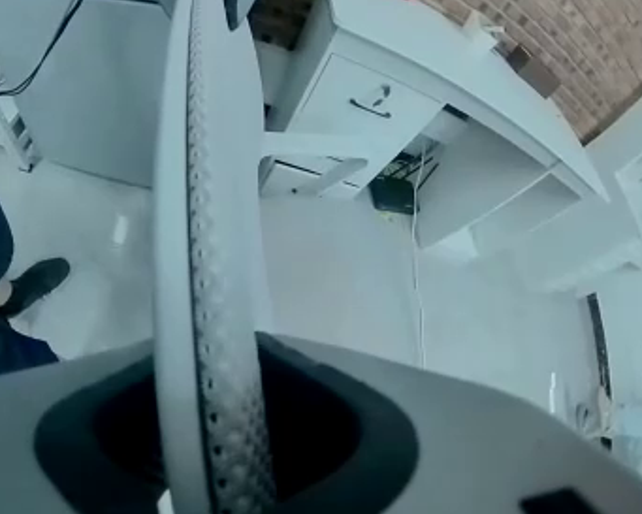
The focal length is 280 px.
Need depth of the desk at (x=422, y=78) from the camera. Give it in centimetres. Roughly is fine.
approx. 56 cm
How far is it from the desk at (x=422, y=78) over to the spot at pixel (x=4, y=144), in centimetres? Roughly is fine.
approx. 122 cm
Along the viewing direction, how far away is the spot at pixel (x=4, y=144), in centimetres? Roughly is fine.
approx. 48 cm
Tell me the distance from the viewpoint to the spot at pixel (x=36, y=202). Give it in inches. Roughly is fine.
approx. 24 in
